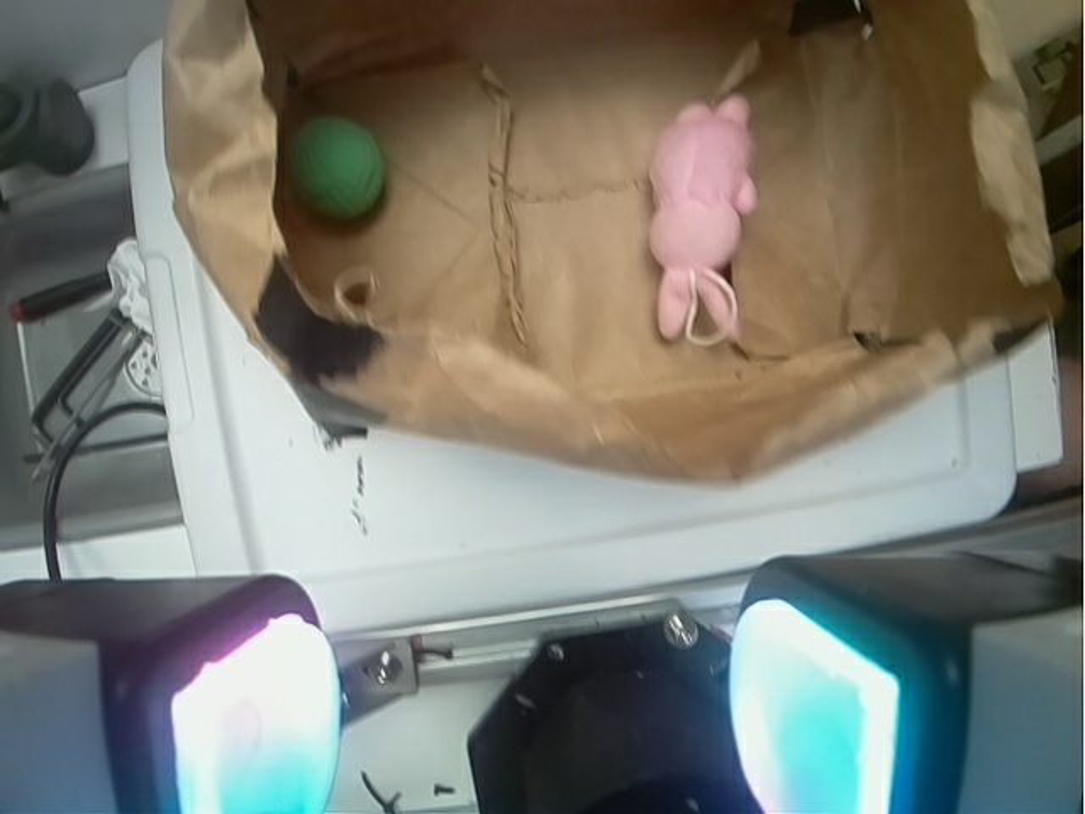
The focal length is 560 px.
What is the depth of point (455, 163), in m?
0.266
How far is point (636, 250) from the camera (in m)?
0.266
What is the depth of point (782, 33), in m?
0.248
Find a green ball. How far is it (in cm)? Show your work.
Position in the image: (338, 165)
Edge pixels: (335, 117), (335, 219)
Size in the image = 219 − 117 = 102 px
Real size ≈ 4.4 cm
Depth = focal length × real size ÷ size in the image = 560 × 4.4 ÷ 102 = 24.2 cm
